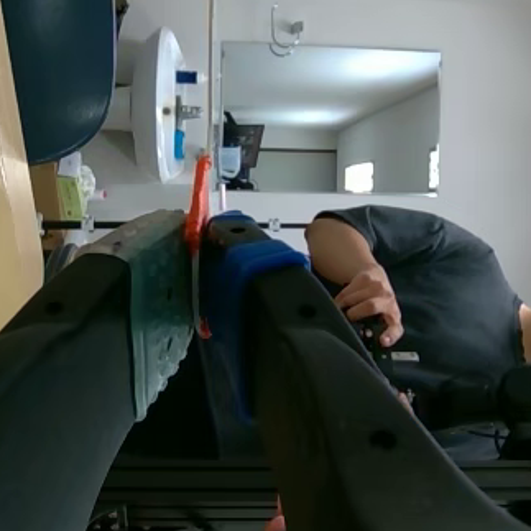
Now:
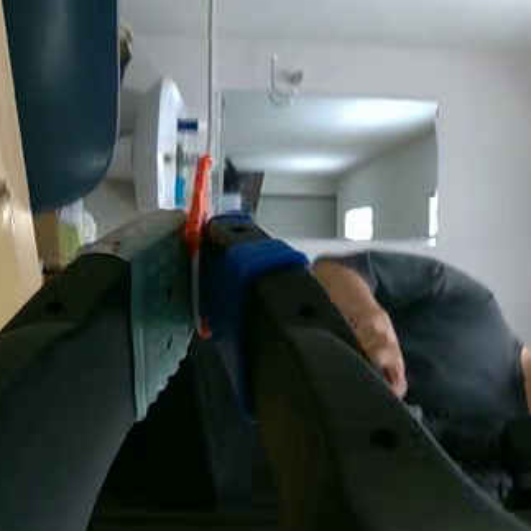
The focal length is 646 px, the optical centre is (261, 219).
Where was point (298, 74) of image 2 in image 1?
[299, 25]
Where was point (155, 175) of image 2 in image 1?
[154, 129]
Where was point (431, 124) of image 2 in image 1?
[434, 75]
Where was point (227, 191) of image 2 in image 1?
[227, 146]
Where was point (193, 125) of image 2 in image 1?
[191, 78]
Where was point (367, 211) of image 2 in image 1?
[368, 165]
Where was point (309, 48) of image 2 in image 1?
out of view
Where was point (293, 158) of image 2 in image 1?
[293, 111]
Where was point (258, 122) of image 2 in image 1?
[258, 74]
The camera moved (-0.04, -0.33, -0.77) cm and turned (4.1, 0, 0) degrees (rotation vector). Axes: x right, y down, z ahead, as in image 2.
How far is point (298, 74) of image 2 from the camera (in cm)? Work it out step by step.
Match in image 1: (299, 25)
Lens distortion: small
Without the rotation = (299, 25) rotated by (-4.1, 0, 0) degrees = (298, 74)
Parallax in x = 298 - 298 = 0 px, too small to triangulate
Depth: about 271.4 cm
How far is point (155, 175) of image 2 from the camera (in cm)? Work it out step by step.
Match in image 1: (154, 129)
Lens distortion: small
Without the rotation = (154, 129) rotated by (-4.1, 0, 0) degrees = (155, 176)
Parallax in y = 176 - 175 = 1 px, too small to triangulate
Depth: about 235.8 cm
